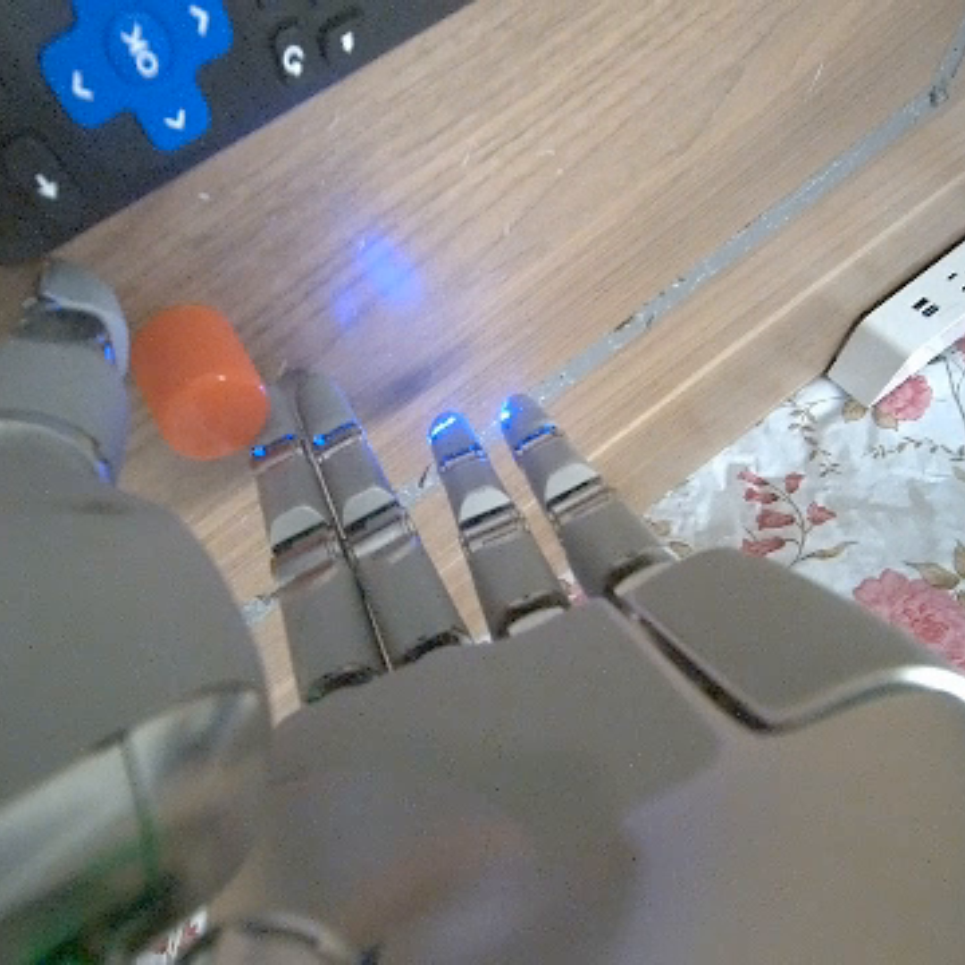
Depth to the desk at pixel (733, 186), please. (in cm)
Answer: 23.9 cm.
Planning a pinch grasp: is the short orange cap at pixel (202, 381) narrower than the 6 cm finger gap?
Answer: Yes.
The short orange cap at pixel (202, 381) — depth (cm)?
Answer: 13.5 cm.
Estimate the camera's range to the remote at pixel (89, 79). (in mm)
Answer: 89 mm.
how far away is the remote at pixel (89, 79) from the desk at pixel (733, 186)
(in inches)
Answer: 9.3 in.
